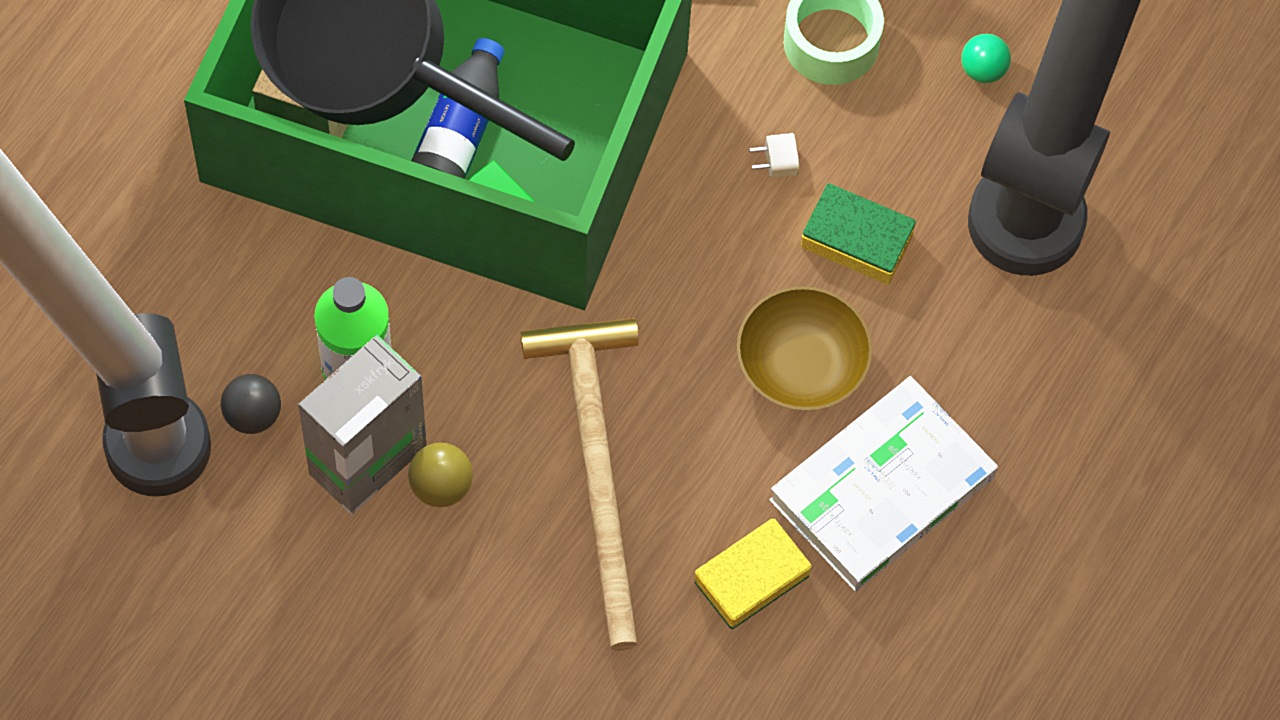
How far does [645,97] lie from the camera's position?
11.116 ft

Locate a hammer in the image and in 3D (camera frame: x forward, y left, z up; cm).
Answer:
(596, 454), at (337.6, 4.1, -8.9)

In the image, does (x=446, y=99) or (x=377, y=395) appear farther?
(x=446, y=99)

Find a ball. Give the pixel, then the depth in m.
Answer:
[986, 58], 3.534 m

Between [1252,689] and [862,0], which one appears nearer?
[1252,689]

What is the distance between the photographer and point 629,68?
3568mm

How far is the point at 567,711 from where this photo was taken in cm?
329.9

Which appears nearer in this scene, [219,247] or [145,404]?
[145,404]

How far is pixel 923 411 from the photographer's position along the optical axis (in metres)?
3.40

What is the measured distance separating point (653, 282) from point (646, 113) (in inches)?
6.58

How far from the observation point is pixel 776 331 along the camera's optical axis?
135.95 inches

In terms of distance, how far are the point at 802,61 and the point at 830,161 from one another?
0.342 feet

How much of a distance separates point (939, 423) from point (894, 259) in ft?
0.57

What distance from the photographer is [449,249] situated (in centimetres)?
344.5

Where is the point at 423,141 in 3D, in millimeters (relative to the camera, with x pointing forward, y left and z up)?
(3477, 209, 211)

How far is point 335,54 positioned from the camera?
11.264 feet

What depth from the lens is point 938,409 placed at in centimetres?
339.8

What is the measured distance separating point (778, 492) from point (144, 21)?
805 mm

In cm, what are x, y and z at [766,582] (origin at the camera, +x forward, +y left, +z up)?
(332.6, -11.7, -20.6)
